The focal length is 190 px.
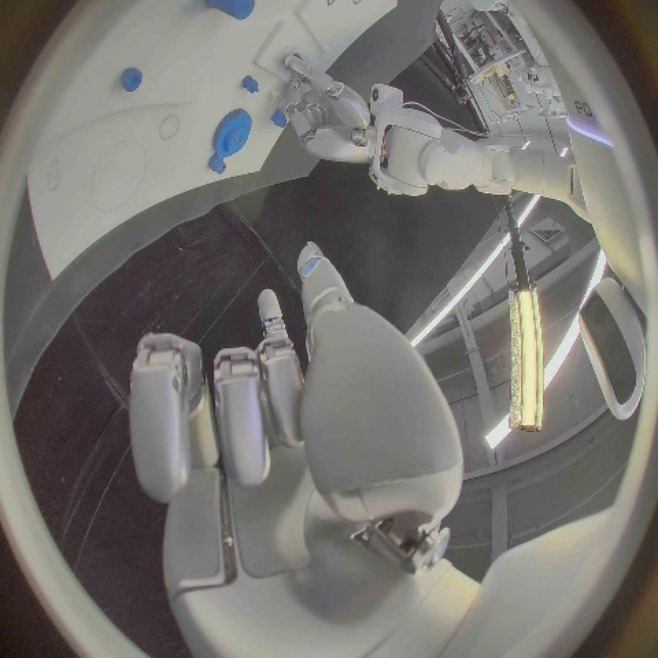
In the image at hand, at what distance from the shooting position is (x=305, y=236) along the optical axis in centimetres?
108.2

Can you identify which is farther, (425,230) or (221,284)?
(425,230)

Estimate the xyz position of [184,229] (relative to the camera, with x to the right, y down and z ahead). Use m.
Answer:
(-0.667, -0.383, 0.702)

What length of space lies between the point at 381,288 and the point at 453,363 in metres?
2.157

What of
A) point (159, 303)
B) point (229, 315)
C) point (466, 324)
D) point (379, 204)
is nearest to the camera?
point (159, 303)

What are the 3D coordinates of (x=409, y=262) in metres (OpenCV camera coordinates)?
(0.606, -0.369, 1.182)

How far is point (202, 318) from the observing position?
68.3 centimetres

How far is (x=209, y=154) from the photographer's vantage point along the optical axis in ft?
0.609

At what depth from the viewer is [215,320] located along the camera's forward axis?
0.723 m

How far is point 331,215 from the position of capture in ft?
3.413

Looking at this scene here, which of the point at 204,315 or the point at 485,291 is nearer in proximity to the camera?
the point at 204,315

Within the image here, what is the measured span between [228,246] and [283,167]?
0.558 metres

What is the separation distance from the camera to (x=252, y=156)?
287mm

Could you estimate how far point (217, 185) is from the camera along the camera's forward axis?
0.266 m

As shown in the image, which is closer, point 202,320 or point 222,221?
point 202,320

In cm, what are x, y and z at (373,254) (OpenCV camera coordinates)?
(33.6, -39.0, 115.5)

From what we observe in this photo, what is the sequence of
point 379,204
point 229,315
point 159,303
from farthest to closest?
point 379,204, point 229,315, point 159,303

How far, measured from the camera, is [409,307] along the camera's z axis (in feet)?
4.380

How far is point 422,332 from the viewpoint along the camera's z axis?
2.542 metres

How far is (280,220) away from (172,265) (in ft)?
2.095

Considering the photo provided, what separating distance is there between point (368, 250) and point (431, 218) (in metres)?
0.490

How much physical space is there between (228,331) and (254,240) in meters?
0.491

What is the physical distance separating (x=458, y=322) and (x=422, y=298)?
2.003m
